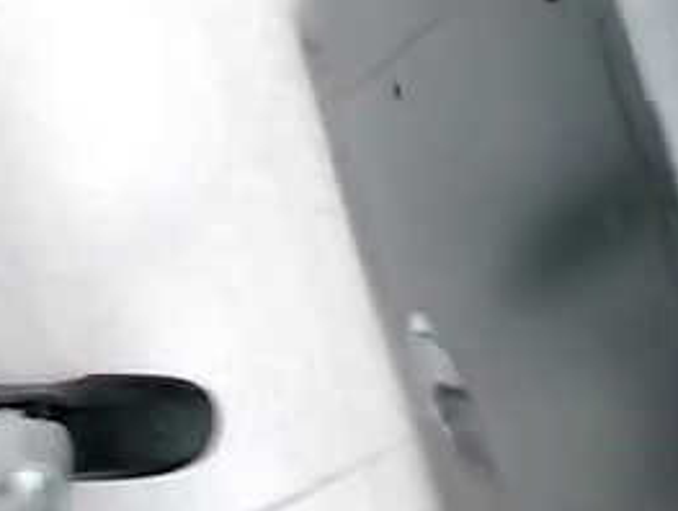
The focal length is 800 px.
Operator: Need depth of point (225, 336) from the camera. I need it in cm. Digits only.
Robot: 66.3
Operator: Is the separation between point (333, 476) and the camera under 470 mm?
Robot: Nope.
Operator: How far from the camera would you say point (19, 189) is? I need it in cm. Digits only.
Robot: 64.9
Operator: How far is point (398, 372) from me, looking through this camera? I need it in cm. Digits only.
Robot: 62.3
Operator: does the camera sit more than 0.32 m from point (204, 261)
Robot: Yep.
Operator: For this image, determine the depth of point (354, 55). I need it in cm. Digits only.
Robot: 51.4
